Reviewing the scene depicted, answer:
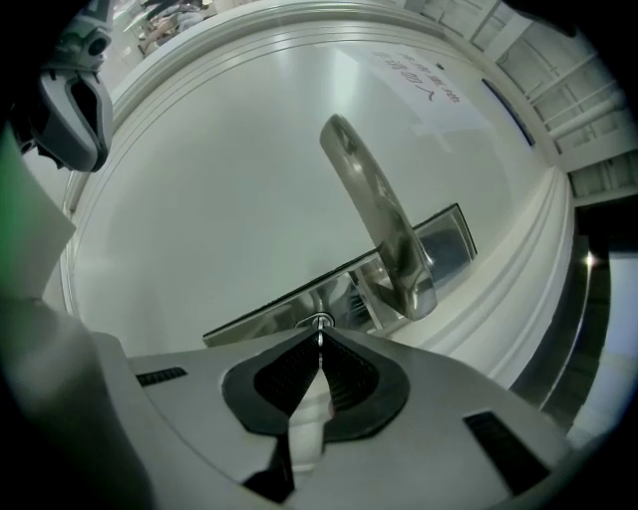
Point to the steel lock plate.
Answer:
(289,315)

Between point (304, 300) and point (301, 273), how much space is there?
2.6 cm

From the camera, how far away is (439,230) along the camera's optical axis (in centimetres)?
13.5

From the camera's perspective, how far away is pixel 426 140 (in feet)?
0.470

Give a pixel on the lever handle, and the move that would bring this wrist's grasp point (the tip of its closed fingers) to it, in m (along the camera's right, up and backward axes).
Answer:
(374, 214), offset (0.036, 0.076, 0.027)

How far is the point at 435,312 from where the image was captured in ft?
0.413

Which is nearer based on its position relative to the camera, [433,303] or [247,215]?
[433,303]

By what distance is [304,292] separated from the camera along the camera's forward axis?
13.3cm

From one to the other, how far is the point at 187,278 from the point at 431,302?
23.5 cm

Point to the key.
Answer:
(319, 328)

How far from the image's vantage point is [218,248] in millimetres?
143

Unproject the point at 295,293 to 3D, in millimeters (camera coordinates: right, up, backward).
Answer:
(-25, -37, -140)

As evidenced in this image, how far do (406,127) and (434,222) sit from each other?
0.133 m

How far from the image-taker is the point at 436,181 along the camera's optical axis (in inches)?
5.59

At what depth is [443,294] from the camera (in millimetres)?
135

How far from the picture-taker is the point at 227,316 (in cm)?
14.0

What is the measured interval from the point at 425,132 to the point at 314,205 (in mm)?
187

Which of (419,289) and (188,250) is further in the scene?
(188,250)

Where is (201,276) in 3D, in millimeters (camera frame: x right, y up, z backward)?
(-136, -25, -142)

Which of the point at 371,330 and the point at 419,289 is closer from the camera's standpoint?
the point at 419,289
